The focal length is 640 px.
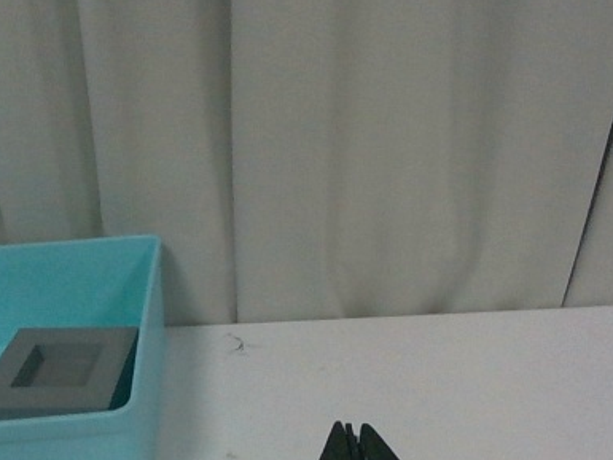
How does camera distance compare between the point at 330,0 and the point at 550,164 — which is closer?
the point at 330,0

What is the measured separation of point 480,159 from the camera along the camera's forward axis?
0.55m

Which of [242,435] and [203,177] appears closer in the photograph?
[242,435]

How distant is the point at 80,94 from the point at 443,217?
32.2 centimetres

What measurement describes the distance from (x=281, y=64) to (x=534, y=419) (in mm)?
331

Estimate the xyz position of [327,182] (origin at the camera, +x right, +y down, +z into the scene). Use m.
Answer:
(0.017, -0.039, 0.532)

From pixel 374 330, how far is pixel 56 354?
0.29 m

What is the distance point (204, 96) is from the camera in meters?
0.50

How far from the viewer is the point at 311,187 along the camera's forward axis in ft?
1.74

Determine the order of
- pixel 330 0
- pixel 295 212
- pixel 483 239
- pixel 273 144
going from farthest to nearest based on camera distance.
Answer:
1. pixel 483 239
2. pixel 295 212
3. pixel 273 144
4. pixel 330 0

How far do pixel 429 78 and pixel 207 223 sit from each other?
0.22m

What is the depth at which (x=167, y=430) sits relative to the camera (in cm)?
46.9

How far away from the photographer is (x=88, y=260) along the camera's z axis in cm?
54.3

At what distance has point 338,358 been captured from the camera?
1.812ft

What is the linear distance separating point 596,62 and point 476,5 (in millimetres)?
100

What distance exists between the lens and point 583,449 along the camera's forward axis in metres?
0.46

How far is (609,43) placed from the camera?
1.615 feet

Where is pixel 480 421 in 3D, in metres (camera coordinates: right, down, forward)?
(0.134, 0.148, 0.483)

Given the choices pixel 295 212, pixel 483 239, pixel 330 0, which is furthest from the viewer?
pixel 483 239

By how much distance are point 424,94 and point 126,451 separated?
349 mm

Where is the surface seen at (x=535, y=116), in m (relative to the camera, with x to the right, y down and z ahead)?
(0.181, -0.089, 0.521)

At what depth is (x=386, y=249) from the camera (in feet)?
1.92

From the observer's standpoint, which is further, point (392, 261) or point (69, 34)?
point (392, 261)
